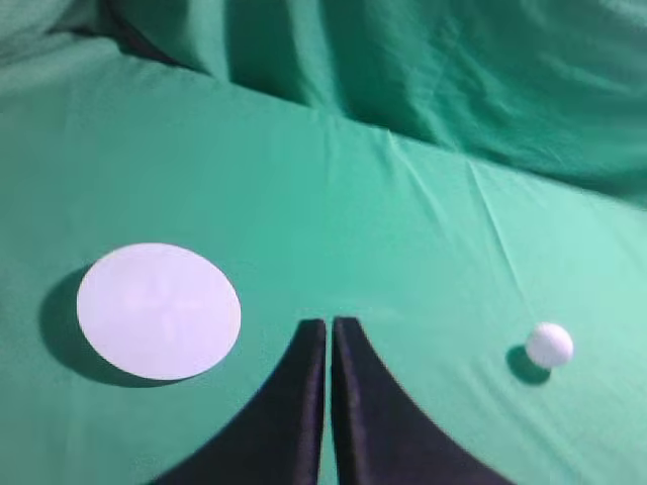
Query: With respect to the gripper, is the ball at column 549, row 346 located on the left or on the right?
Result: right
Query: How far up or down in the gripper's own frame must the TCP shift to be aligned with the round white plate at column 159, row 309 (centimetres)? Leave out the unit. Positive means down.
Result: 11.7
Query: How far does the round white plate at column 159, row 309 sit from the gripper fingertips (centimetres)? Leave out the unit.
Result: 27.8
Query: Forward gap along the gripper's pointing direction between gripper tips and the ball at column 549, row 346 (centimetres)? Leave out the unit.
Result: 26.8
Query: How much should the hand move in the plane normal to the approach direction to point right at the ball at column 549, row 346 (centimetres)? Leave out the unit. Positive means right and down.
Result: [19.1, 18.1]
